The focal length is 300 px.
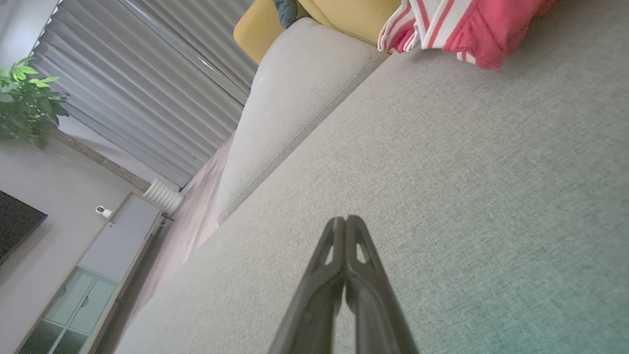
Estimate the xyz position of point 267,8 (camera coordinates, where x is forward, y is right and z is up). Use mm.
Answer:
(2570, -375, 1353)

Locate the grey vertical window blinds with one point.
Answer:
(153,68)

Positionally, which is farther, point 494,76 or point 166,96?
point 166,96

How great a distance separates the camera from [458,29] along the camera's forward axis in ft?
0.615

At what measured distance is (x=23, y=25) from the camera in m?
3.291

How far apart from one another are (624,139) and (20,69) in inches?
164.23

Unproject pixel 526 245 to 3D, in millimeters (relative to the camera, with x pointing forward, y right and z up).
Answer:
(125, 96, -31)

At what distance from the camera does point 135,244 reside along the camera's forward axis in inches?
107.32

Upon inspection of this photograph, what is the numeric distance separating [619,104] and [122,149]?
4683 mm

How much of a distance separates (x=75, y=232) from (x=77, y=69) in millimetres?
1988

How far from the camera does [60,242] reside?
2532 mm

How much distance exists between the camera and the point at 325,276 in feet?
0.249

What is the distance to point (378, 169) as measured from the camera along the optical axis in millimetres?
235

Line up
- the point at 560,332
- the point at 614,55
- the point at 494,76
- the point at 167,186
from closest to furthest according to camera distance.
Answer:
1. the point at 560,332
2. the point at 614,55
3. the point at 494,76
4. the point at 167,186

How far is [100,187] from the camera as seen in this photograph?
126.30 inches

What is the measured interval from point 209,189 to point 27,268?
1.398 m

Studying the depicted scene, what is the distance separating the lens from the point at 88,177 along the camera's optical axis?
319.2cm

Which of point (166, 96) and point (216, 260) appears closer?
point (216, 260)
